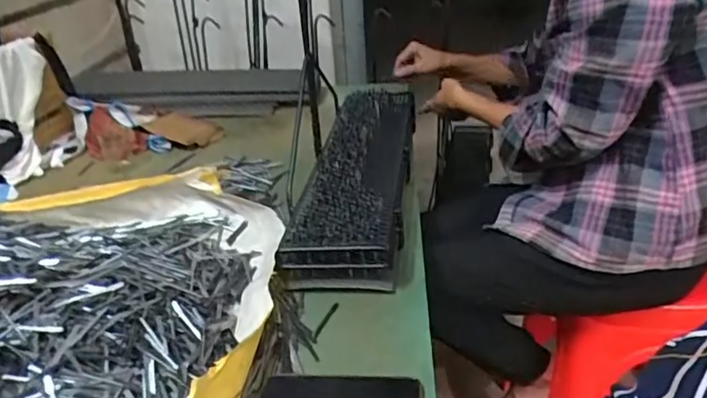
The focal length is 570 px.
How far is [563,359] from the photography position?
3.323 ft

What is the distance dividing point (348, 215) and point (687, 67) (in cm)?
50.4

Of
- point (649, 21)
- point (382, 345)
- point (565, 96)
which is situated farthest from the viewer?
point (565, 96)

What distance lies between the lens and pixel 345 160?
3.065ft

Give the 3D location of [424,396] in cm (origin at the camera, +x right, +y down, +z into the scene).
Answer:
(7.2, 19.9, 57.5)

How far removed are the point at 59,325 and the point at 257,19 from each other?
1.59 m

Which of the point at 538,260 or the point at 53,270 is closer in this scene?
the point at 53,270

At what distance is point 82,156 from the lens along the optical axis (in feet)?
4.16

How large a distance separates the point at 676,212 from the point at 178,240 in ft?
2.37

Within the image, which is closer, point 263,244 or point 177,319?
point 177,319

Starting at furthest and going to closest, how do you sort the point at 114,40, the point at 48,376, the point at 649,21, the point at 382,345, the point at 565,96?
the point at 114,40, the point at 565,96, the point at 649,21, the point at 382,345, the point at 48,376

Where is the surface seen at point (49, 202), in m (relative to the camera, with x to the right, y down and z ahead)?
(-0.491, 0.006, 0.925)

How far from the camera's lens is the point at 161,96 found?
60.27 inches

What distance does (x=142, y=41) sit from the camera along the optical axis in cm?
220.1

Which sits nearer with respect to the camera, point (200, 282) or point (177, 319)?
point (177, 319)

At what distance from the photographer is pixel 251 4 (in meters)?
2.05

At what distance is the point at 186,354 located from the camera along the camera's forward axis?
622mm

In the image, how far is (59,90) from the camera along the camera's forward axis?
1283 mm

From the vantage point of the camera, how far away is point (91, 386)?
572 mm

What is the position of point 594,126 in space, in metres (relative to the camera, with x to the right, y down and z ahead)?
(0.345, -0.103, 0.819)

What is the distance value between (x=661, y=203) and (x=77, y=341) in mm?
755

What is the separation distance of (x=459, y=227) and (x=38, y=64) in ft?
3.02

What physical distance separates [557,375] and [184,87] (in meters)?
1.16
